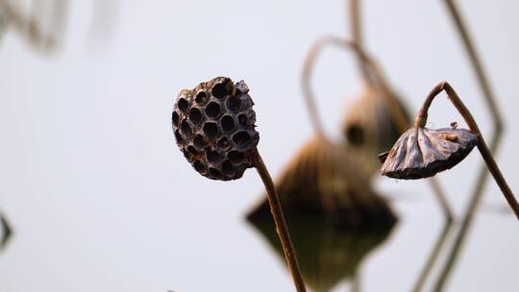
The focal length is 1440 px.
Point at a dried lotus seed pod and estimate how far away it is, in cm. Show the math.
Pixel: (216, 128)
Edge pixels: (208, 82), (226, 180)
Span in the image = √((226 − 208)² + (180 − 82)²) = 100 px
True span ≈ 9.0 cm
Distance = focal length × true span / span in the image = 1440 × 9.0 / 100 = 129.6 cm
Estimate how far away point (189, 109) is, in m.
1.31
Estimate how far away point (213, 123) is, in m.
1.30
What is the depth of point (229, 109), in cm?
129.5
